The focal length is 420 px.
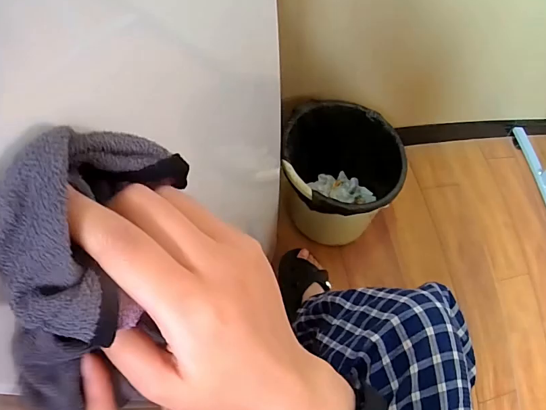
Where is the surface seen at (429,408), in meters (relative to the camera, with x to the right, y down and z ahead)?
(0.170, 0.184, 0.365)

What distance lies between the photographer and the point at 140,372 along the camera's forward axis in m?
0.145

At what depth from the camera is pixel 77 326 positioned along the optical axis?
116mm

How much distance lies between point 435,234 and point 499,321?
1.010 feet

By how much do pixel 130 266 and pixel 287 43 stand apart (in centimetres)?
75.5

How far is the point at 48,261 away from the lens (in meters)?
0.112

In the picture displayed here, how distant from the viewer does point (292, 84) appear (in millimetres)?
886

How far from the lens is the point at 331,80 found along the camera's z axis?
0.907 m

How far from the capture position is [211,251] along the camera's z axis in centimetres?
14.9

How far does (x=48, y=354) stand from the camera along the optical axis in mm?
136

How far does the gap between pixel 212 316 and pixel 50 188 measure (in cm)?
6.7

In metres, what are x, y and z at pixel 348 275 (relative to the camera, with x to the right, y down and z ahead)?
(0.204, 0.175, 1.093)

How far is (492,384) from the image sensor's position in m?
0.959

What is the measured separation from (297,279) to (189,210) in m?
0.755

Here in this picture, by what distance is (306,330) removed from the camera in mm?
687

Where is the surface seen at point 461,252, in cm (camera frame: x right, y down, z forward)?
(56.3, 9.8, 114.9)
